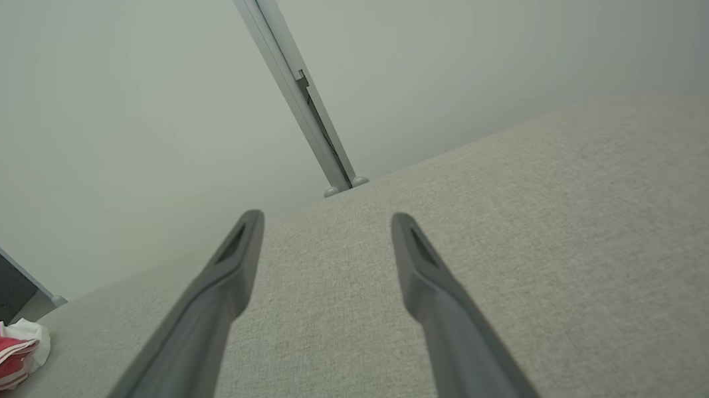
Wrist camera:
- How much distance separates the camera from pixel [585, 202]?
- Roughly 25.0 cm.
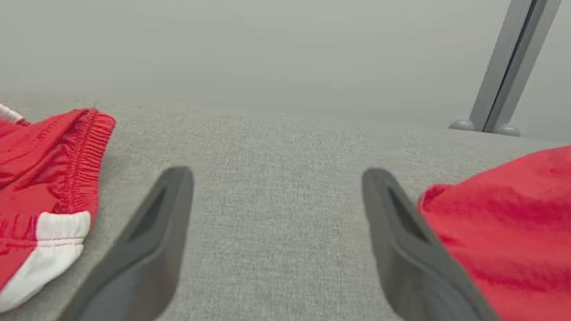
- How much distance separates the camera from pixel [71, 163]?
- Roughly 26.0 cm.
